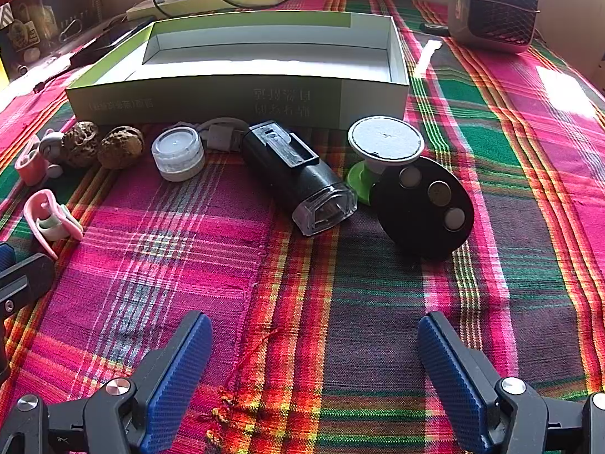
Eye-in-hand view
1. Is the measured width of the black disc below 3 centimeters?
no
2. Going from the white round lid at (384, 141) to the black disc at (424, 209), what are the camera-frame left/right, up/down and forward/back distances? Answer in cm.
2 to the right, 3 down, 1 back
